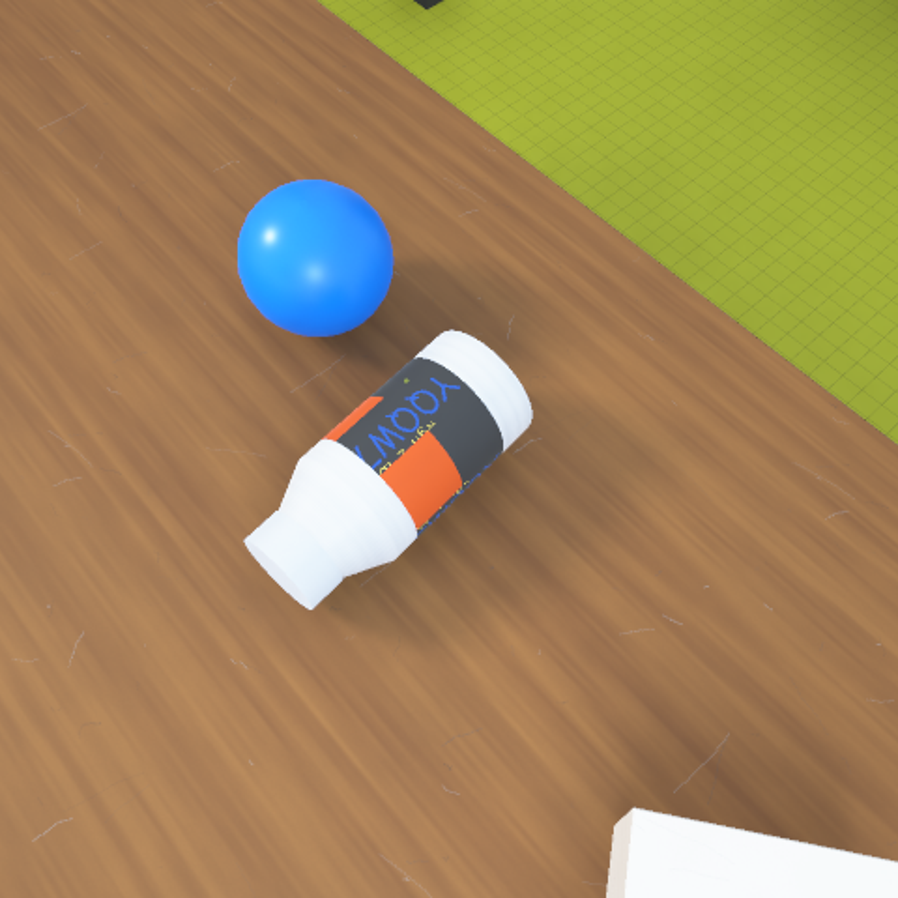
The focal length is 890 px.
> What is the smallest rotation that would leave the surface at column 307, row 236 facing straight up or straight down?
about 26 deg
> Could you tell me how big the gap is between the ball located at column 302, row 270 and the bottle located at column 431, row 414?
about 0.029 m
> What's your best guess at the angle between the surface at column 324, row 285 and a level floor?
about 61 deg
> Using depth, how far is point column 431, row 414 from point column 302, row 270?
about 0.072 m
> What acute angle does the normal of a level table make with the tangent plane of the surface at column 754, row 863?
about 90 deg
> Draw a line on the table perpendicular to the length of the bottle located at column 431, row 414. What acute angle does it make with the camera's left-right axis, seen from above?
about 45 deg
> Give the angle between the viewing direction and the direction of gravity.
about 29 deg
